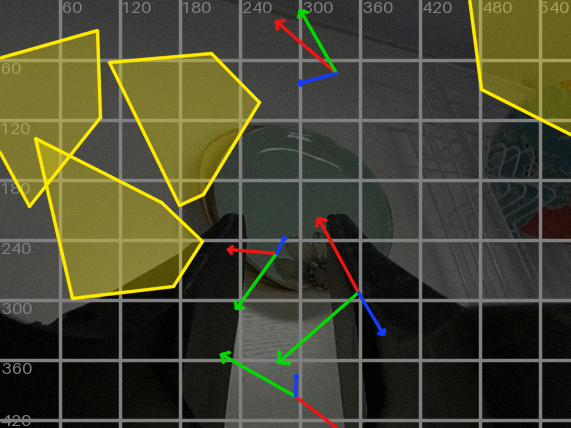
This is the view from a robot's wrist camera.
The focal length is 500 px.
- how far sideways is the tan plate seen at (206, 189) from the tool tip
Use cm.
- 8.5cm left
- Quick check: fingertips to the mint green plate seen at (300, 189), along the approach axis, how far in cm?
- 23.1cm
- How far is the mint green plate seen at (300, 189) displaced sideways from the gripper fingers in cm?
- 0.3cm right
